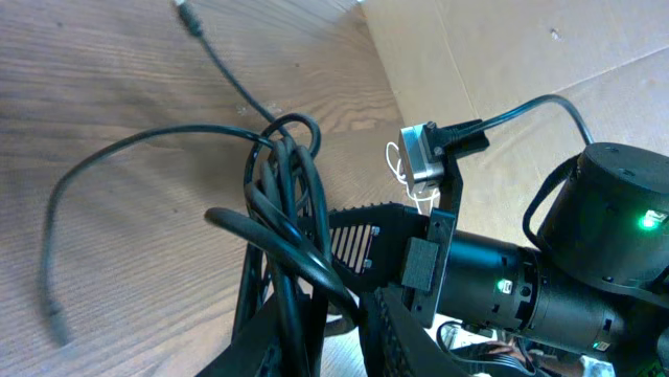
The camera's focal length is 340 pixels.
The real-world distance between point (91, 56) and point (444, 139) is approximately 12.8 inches.
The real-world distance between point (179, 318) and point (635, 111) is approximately 33.0 inches.
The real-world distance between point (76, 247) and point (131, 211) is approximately 2.0 inches.
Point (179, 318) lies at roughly 12.1 inches from the camera.
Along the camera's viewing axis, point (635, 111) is 25.5 inches out.
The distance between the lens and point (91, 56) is 12.3 inches.
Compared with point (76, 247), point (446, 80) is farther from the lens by 22.0 inches.
